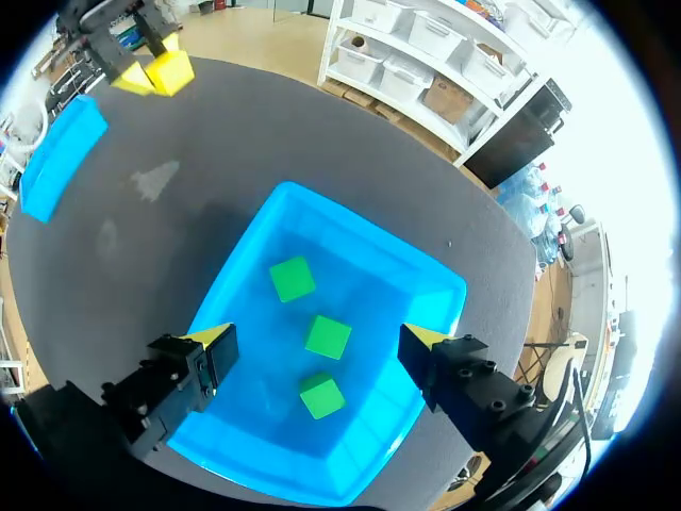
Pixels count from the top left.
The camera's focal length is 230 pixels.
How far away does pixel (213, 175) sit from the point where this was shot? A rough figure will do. 22cm or so.
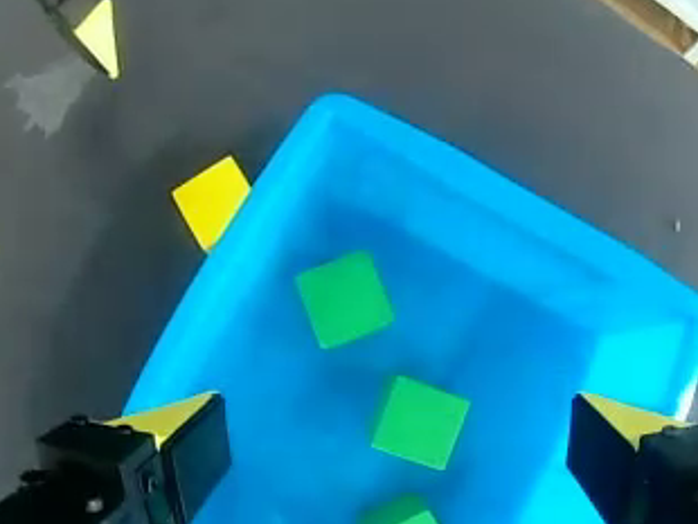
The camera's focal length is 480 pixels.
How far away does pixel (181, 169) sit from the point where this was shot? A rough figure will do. 22cm or so.
